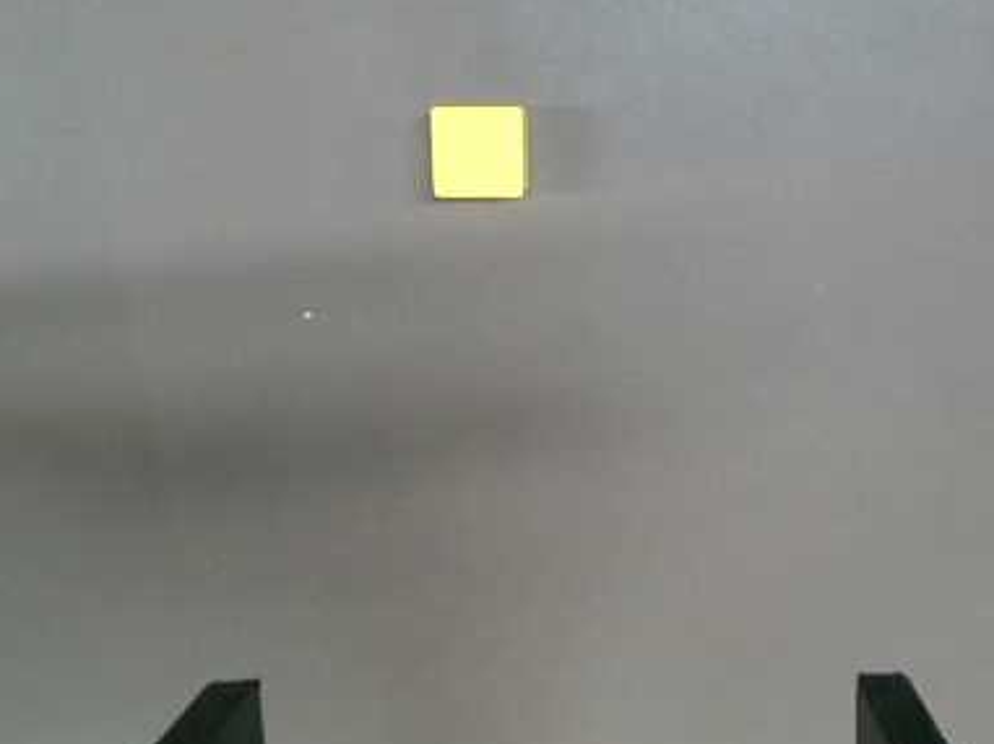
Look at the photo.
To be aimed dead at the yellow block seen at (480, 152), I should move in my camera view up.
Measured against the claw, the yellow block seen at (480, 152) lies left.
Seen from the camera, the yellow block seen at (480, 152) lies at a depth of 21.3 inches.
